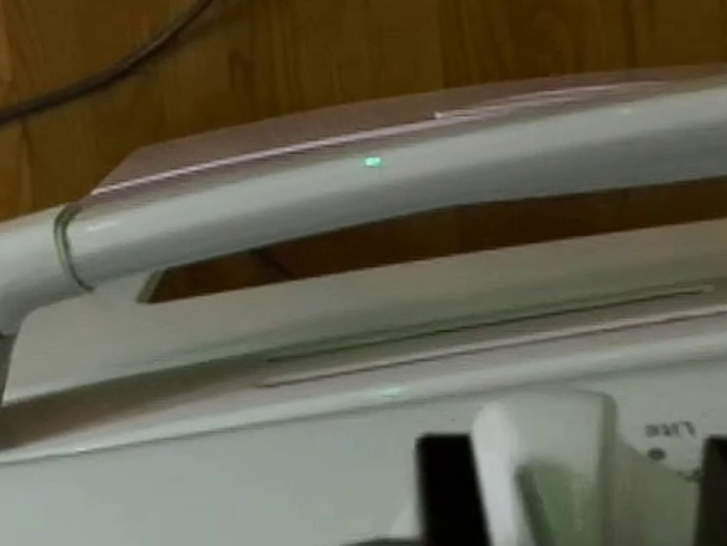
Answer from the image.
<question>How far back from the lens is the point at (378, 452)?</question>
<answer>Roughly 8.6 in.</answer>
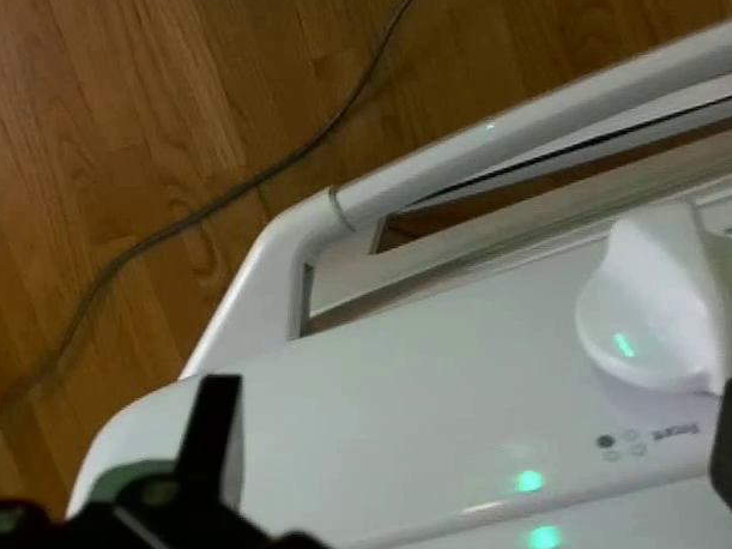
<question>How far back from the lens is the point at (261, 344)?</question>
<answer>Roughly 12.5 in.</answer>
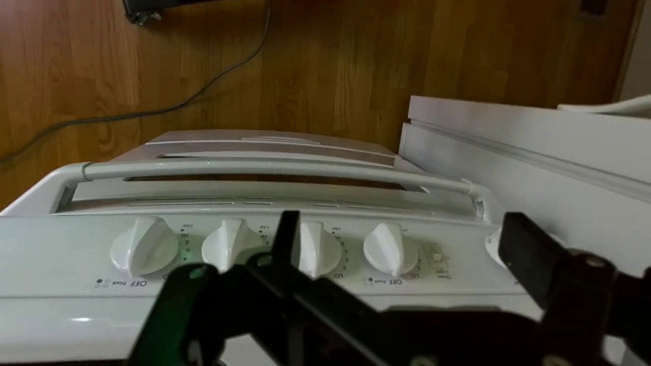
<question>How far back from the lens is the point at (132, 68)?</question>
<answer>Roughly 42.2 in.</answer>
